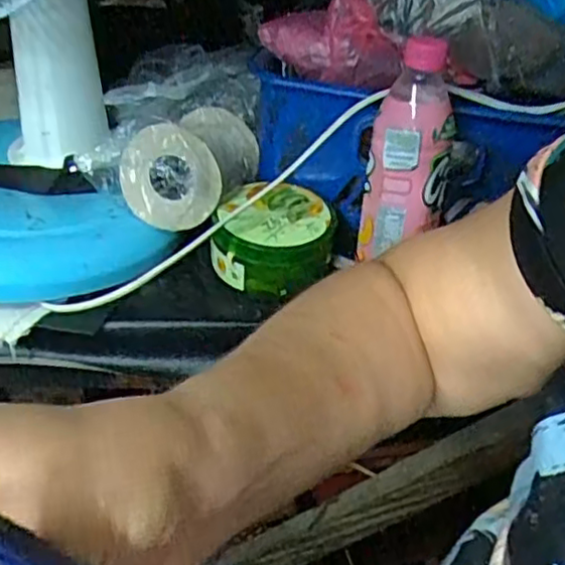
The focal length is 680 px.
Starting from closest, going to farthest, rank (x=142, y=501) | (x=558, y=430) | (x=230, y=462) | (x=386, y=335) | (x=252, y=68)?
(x=142, y=501), (x=230, y=462), (x=558, y=430), (x=386, y=335), (x=252, y=68)

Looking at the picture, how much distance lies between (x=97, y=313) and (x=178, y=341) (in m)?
0.066

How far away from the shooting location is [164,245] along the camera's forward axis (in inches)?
23.02

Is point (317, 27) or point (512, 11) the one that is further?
point (317, 27)

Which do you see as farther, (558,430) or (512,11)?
(512,11)

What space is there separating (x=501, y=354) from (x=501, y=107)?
12.05 inches

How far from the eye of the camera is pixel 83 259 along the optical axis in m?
0.536

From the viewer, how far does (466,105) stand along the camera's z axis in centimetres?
52.7

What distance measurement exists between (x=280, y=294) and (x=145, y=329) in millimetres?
112

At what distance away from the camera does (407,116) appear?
19.43 inches

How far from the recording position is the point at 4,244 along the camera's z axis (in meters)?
0.518

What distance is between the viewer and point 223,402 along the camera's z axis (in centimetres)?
21.6

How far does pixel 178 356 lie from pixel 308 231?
144mm

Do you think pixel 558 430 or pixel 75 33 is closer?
pixel 558 430

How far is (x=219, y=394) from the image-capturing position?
0.220m

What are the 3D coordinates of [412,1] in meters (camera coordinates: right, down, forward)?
(0.105, -0.227, 0.540)

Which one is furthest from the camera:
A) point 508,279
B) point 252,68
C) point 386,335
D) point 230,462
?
point 252,68

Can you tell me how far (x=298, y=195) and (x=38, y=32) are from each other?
0.251 meters

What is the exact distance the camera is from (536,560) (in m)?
0.225

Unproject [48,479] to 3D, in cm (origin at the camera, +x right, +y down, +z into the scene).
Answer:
(-5.2, 4.4, 15.7)

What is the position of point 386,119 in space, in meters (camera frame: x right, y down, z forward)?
(0.077, -0.121, 0.500)

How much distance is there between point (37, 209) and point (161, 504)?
434mm

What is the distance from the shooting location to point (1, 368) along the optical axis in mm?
542
